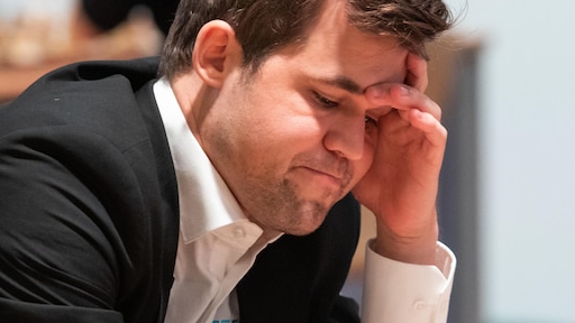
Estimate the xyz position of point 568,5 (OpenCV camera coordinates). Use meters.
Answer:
(1.01, -0.56, 7.99)

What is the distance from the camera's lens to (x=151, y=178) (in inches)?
109

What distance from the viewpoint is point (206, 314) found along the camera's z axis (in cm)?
313

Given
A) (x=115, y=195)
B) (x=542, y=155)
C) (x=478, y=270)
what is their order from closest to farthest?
(x=115, y=195) < (x=478, y=270) < (x=542, y=155)

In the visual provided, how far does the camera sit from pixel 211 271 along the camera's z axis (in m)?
3.08

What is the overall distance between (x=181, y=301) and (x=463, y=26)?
4.33 m

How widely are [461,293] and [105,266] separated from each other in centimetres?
374

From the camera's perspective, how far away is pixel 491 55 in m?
8.16

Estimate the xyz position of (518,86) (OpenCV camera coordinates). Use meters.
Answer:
(0.85, -0.27, 8.14)

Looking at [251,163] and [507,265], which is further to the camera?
[507,265]

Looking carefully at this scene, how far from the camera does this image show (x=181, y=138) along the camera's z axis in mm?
3019

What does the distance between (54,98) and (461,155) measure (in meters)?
3.49

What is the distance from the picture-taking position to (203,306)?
10.1ft

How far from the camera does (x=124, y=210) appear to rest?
2683 millimetres

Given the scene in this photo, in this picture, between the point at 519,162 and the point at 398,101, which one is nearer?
the point at 398,101

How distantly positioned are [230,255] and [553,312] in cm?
536

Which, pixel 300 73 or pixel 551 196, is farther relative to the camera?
pixel 551 196

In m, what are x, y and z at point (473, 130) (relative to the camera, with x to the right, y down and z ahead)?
(0.53, -0.09, 6.31)

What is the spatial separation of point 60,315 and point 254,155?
1.79ft

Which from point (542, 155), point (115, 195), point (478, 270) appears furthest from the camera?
point (542, 155)

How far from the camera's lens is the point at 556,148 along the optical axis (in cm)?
808

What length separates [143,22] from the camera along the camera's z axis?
901 centimetres

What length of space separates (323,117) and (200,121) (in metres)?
0.22
